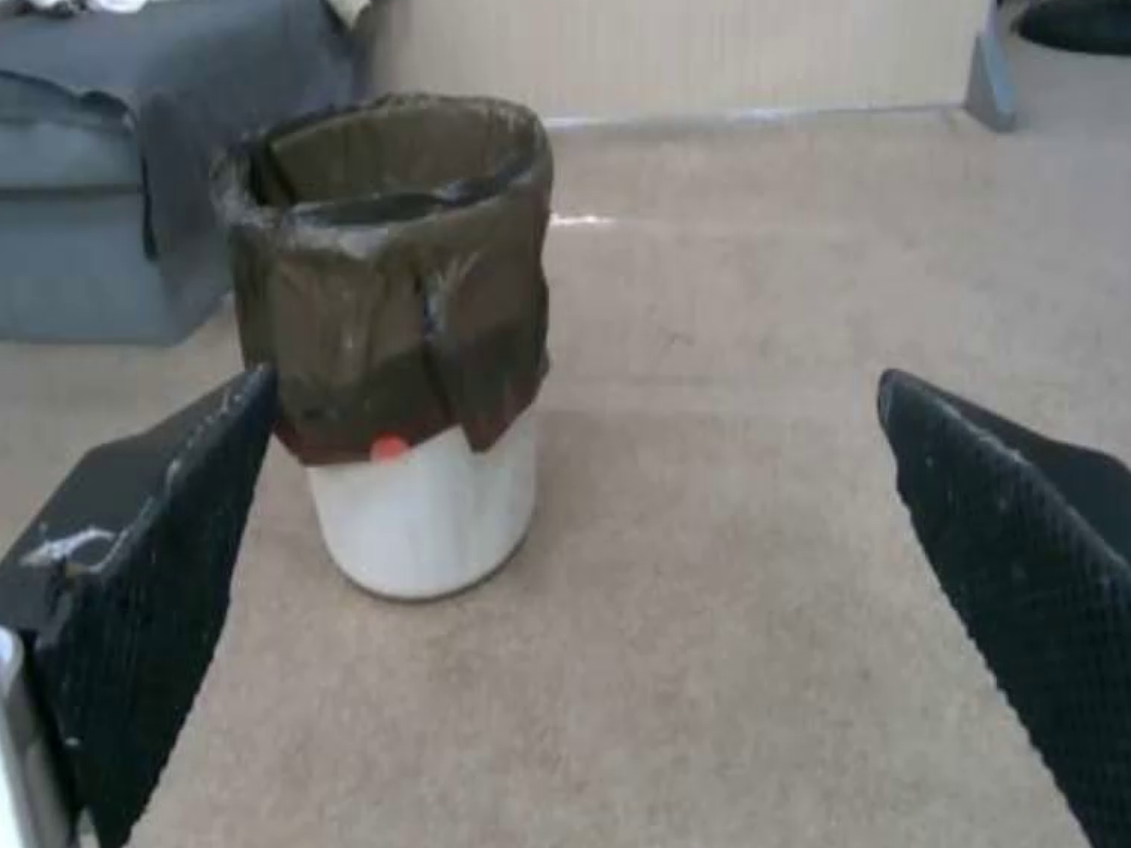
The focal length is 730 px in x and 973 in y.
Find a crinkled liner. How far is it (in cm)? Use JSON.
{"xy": [388, 221], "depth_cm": 44.1}
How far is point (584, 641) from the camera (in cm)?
53.1
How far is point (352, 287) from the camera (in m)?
0.453
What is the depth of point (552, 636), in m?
0.536
